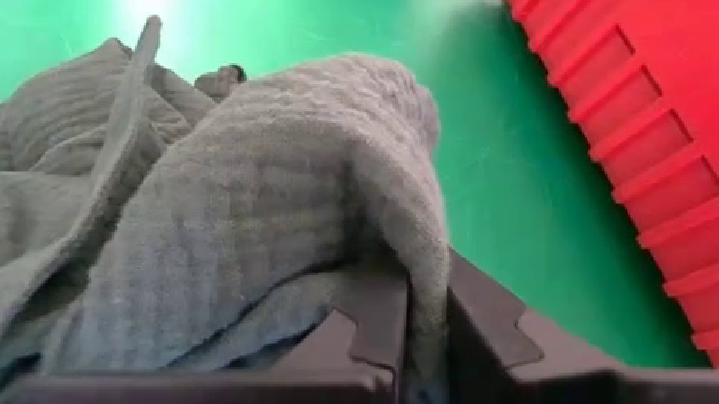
closest to cam between point x=217, y=306 and point x=718, y=245?
point x=217, y=306

How distant is point x=217, y=306 from point x=146, y=269 in millimetres?
16 mm

how far is point x=414, y=307 from point x=277, y=162 in real life
Use millimetres.
40 mm

What is the depth value of point x=72, y=106 in millimetres?
207 mm

How far back from the lens is point x=277, y=162 in millimetres?
101 mm

If I'm looking through this camera, how far away is point x=337, y=140 in millimetres?
101 mm

